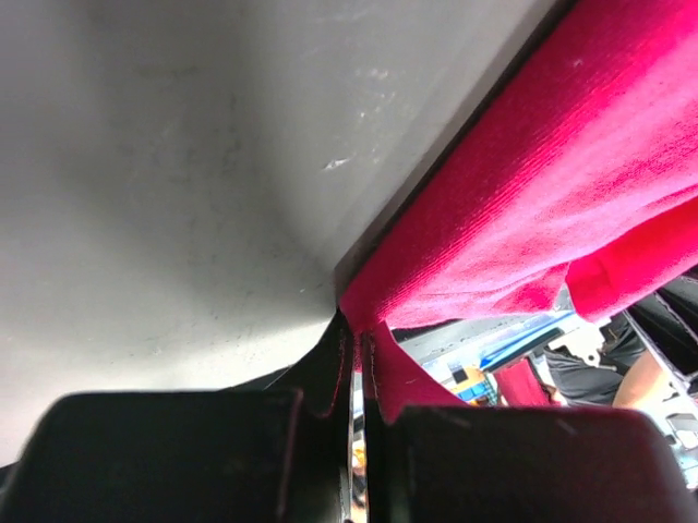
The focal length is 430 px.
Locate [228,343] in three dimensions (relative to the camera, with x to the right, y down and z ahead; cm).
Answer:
(-3.8, 2.5, 12.9)

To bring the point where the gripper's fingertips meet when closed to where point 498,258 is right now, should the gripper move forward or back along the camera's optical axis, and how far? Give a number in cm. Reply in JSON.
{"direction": "back", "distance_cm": 2.3}

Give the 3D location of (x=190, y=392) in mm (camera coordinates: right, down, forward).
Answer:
(-13, 11, 35)

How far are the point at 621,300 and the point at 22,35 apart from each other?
18.9cm

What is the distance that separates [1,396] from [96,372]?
1.8 cm

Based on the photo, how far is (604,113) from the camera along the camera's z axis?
2.57 inches

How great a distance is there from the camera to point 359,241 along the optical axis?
0.324 feet

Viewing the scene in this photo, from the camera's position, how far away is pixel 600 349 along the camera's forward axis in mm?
1312

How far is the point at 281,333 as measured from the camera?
5.67 inches

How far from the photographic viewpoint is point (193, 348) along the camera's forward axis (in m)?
0.119

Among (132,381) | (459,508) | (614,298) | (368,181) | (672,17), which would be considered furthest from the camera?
(614,298)

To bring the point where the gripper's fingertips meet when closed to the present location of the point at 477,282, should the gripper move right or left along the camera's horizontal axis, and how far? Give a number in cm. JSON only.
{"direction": "right", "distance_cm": 3.8}

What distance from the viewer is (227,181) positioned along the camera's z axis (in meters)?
0.060

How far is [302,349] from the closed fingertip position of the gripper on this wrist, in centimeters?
3.8

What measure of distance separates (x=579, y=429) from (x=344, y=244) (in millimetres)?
70

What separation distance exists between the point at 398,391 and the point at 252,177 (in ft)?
0.146

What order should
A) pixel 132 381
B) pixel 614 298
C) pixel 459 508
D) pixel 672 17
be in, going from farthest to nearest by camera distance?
1. pixel 614 298
2. pixel 132 381
3. pixel 672 17
4. pixel 459 508

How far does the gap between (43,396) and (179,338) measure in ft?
0.118

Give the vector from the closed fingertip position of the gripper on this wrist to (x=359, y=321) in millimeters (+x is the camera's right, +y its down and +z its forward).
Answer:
(0, -2, -28)

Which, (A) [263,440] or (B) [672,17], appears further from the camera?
(B) [672,17]

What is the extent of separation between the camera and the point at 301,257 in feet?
0.308

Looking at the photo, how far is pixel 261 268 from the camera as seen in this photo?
0.090 m

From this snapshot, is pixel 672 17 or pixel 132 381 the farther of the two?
pixel 132 381

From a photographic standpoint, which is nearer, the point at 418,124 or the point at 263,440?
the point at 263,440

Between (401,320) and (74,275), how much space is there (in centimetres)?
10.8

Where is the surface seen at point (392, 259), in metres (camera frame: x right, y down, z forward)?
(0.009, -0.001, 0.102)

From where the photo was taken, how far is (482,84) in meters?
0.064
